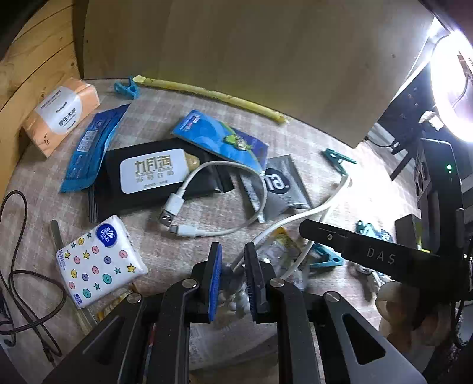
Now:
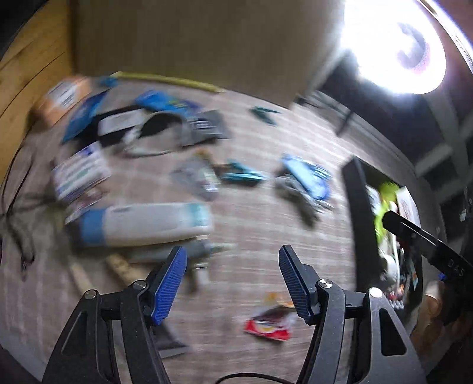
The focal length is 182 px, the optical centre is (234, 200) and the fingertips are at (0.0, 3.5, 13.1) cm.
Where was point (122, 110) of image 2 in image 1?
[153, 147]
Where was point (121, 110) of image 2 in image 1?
[151, 145]
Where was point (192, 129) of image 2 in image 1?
[264, 193]
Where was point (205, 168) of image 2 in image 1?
[289, 259]
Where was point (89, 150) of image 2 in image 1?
[112, 231]
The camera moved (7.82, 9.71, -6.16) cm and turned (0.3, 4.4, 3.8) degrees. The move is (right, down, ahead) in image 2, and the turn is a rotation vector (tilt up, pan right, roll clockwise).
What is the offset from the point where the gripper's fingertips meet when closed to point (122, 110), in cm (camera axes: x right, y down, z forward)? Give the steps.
Match in image 1: (153, 147)
Lens distortion: too large to triangulate
Depth ≈ 22.2 cm
Right of the camera ≈ -17.8 cm
Down from the camera ≈ -14.3 cm
Offset = (right, down, depth) - fingertips = (-17.8, -14.3, 22.2) - (0.0, 3.5, 13.1) = (-17.8, -17.8, 9.1) cm
Is that point where the fingertips would close? no
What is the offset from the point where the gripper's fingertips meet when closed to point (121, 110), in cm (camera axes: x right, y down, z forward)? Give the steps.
Match in image 1: (151, 145)
Lens distortion: too large to triangulate
Depth ≈ 22.1 cm
Right of the camera ≈ -17.9 cm
Down from the camera ≈ -14.4 cm
Offset = (right, down, depth) - fingertips = (-17.9, -14.4, 22.1) - (0.0, 3.5, 13.1) = (-17.9, -17.9, 9.0) cm
Is that point where the fingertips would close? no
